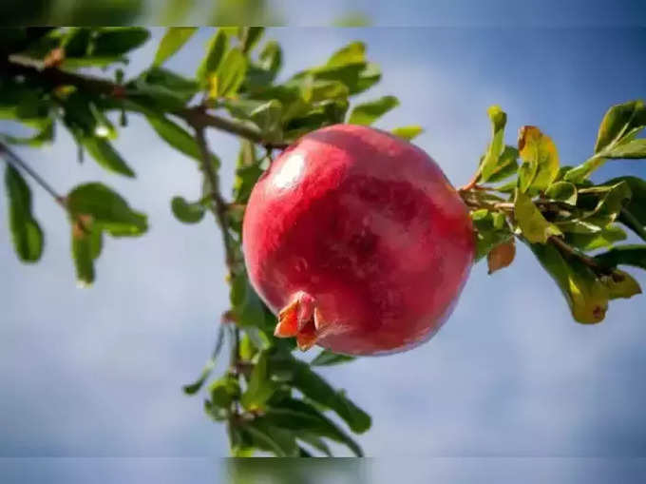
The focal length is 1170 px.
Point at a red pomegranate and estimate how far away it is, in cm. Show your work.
Position in the image: (357, 242)
Edge pixels: (281, 155), (435, 330)
Apparent size = sqrt((435 - 281)^2 + (330 - 155)^2) = 233 px
Real size ≈ 7.1 cm
Depth = focal length * real size / apparent size = 1170 * 7.1 / 233 = 35.7 cm
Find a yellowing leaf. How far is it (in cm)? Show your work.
Position in the image: (575, 283)
Edge pixels: (539, 243), (604, 317)
Apparent size = sqrt((604 - 539)^2 + (317 - 243)^2) = 98 px
Real size ≈ 3.3 cm
Depth = focal length * real size / apparent size = 1170 * 3.3 / 98 = 39.4 cm
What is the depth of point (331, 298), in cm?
35.2
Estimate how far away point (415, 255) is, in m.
0.355
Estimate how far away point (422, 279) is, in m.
0.356
